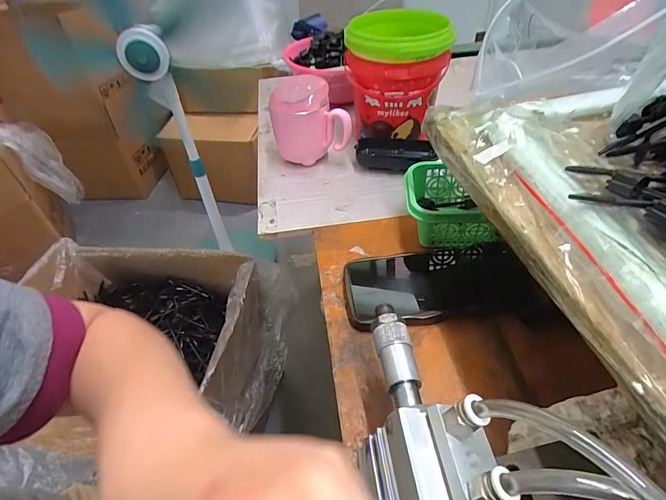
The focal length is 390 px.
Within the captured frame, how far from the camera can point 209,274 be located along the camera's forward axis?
2.805ft

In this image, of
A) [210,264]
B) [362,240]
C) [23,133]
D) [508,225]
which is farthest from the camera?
[23,133]

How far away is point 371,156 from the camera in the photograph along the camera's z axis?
0.531 metres

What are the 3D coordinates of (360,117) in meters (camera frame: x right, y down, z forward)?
(0.037, -0.179, 0.523)

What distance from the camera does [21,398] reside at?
21.7 cm

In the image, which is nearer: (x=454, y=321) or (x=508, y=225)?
(x=508, y=225)

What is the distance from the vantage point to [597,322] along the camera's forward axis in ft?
0.580

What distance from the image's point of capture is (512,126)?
279 mm

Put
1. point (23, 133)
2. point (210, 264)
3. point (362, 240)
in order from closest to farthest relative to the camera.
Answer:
point (362, 240) < point (210, 264) < point (23, 133)

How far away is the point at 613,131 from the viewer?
0.264 m

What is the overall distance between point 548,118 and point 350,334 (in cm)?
23.2

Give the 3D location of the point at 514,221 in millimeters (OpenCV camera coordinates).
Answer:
(110, -17, 234)

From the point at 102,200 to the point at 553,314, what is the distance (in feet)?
6.279

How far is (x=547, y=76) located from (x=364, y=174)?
22.9 centimetres

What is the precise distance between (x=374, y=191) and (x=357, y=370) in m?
0.247

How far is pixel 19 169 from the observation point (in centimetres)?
132.1

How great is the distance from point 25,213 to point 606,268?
1591mm

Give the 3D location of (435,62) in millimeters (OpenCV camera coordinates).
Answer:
(122, -225, 462)

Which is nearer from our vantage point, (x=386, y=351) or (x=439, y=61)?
(x=386, y=351)

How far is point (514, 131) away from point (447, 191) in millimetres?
164

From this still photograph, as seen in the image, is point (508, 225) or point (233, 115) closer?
point (508, 225)

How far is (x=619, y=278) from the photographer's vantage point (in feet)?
0.585

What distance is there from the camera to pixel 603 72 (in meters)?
0.367
